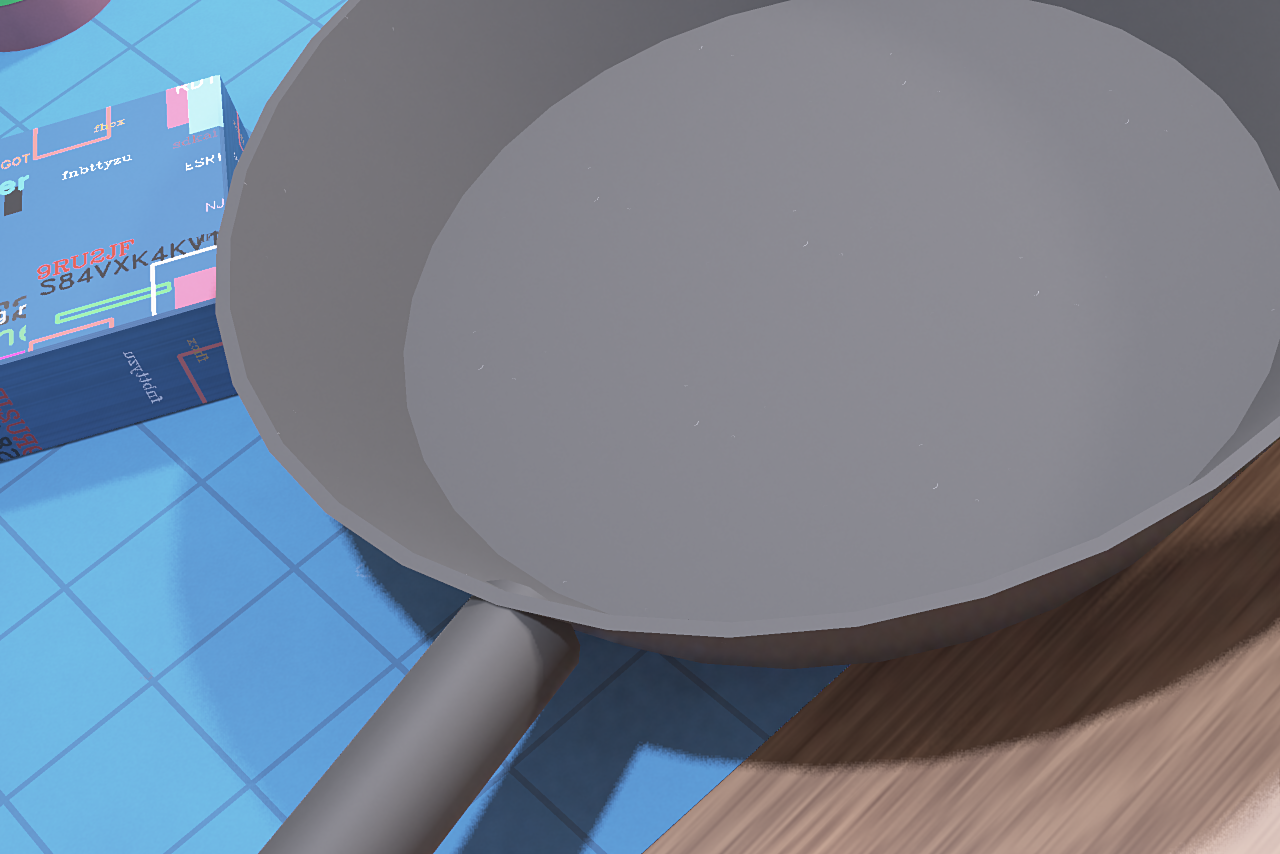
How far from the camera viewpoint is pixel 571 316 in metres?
0.475

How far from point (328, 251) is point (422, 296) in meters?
0.025

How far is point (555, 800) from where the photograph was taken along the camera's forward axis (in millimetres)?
402

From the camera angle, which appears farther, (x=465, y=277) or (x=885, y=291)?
(x=465, y=277)

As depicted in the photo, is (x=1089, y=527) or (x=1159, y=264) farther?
(x=1159, y=264)

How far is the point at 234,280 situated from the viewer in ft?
1.461

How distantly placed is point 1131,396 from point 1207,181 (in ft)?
0.196

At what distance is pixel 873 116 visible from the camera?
0.495m

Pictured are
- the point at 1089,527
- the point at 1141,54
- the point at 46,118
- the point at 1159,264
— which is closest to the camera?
the point at 1089,527

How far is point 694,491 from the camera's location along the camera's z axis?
436 millimetres

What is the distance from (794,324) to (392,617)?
4.01 inches

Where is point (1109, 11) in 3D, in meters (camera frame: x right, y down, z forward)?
(0.105, -0.093, 0.496)

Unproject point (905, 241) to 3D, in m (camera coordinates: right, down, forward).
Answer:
(0.056, -0.039, 0.468)

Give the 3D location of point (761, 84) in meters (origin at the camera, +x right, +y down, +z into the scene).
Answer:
(0.028, -0.079, 0.510)

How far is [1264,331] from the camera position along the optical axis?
43.1cm

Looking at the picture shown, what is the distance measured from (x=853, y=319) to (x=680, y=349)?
0.036 m

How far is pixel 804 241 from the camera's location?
47.4 centimetres

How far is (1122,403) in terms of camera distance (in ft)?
1.400

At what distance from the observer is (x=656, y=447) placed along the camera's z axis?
0.446 metres

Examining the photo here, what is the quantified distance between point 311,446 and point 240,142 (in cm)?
12.6

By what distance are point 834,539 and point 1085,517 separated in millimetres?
47

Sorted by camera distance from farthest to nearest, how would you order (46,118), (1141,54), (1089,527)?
1. (46,118)
2. (1141,54)
3. (1089,527)
